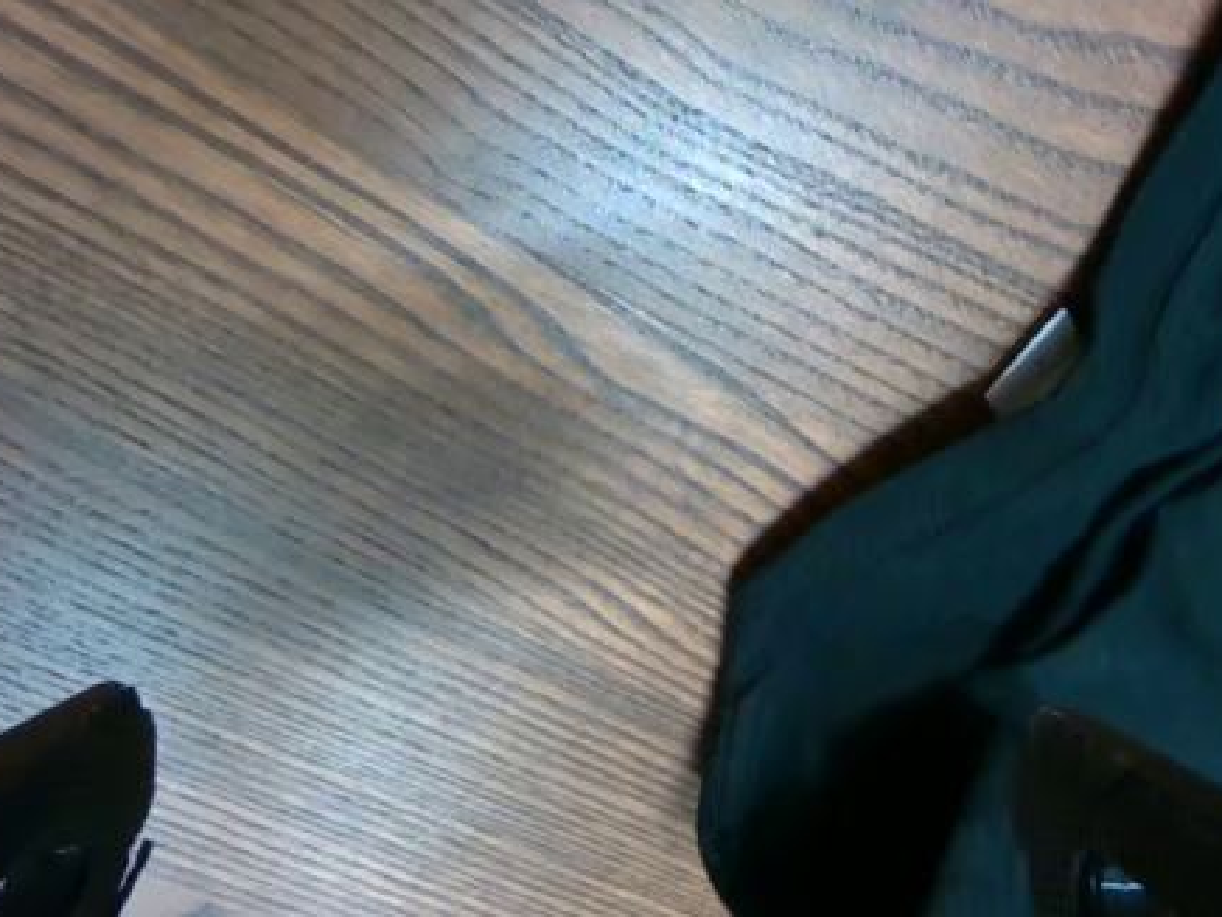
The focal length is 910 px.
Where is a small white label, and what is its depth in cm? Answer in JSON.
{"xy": [1049, 354], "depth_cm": 20.3}
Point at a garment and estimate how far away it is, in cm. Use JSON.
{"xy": [1181, 556], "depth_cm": 22.2}
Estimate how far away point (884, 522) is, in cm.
20.6
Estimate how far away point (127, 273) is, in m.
0.164
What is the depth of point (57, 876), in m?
0.081
